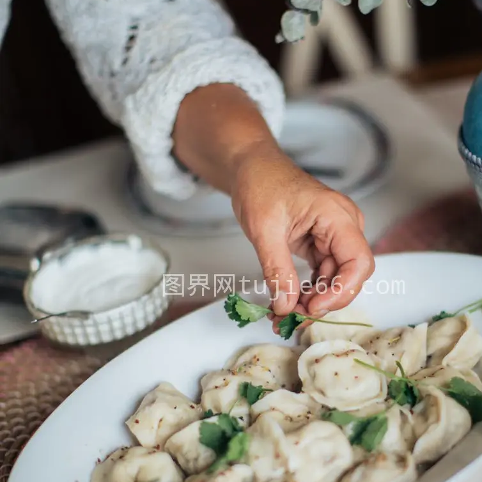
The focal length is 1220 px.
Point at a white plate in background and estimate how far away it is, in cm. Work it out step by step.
Pixel: (307, 143)
Edge pixels: (140, 220), (382, 128)
Size in the image = √((382 - 140)² + (220 - 128)²) = 259 px
Actual size ≈ 21.8 cm
Depth = focal length · actual size / size in the image = 1220 · 21.8 / 259 = 102.7 cm
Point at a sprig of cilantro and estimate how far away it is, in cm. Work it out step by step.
Pixel: (258, 312)
Edge pixels: (224, 306), (371, 326)
Size in the image = √((371 - 224)² + (326 - 306)²) = 148 px
Actual size ≈ 9.2 cm
Depth = focal length · actual size / size in the image = 1220 · 9.2 / 148 = 75.8 cm
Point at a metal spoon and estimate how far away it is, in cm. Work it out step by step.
Pixel: (66, 314)
Edge pixels: (31, 319), (91, 312)
Size in the image = √((91 - 31)² + (319 - 312)²) = 60 px
Actual size ≈ 3.9 cm
Depth = focal length · actual size / size in the image = 1220 · 3.9 / 60 = 79.3 cm
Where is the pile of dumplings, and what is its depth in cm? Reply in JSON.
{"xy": [287, 441], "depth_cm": 67.6}
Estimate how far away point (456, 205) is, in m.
0.934
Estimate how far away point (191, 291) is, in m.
0.895
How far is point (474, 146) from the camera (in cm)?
76.8
